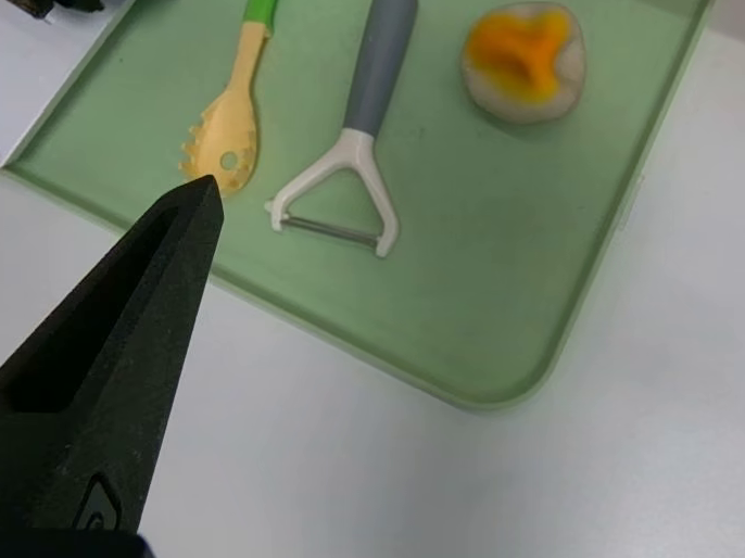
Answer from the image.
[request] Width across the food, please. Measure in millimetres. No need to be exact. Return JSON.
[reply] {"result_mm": 57}
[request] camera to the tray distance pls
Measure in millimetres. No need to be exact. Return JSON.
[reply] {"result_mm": 341}
